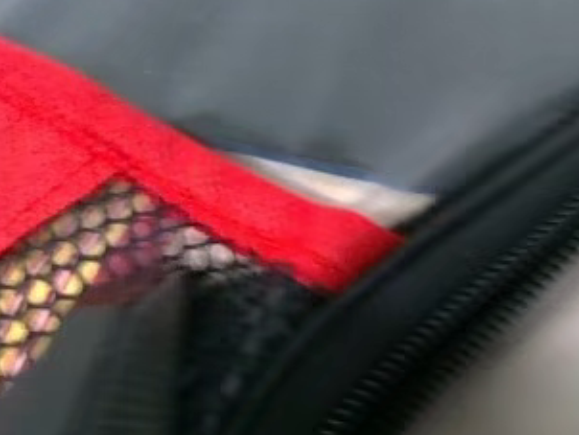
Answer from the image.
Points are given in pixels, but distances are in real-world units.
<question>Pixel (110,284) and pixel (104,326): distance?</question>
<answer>Just about 0.020 m.</answer>
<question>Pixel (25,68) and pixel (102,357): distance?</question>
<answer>Just about 0.069 m.</answer>
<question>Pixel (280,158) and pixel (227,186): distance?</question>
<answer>Just about 0.018 m.</answer>
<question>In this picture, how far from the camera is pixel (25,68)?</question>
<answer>Around 0.128 m.</answer>
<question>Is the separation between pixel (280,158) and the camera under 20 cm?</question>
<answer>yes</answer>
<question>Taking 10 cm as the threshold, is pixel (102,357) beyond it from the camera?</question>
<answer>no</answer>
